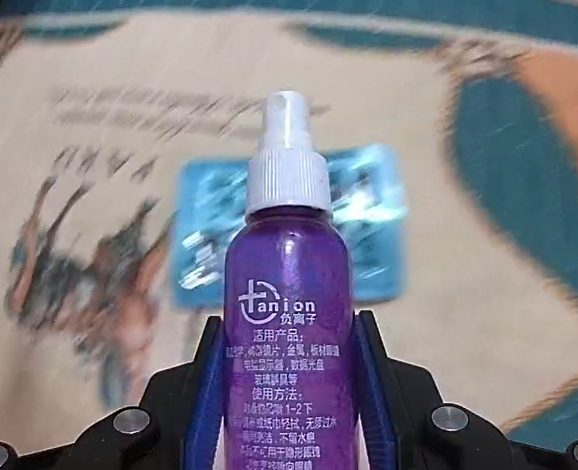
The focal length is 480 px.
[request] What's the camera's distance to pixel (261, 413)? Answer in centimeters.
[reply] About 9.6cm
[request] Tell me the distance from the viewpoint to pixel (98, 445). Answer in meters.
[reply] About 0.071m
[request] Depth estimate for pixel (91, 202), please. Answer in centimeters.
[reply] About 22.5cm
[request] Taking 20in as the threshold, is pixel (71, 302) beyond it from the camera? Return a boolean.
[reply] False
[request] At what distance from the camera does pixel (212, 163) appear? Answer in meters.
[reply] About 0.216m
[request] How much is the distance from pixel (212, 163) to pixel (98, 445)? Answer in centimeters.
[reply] About 16.0cm
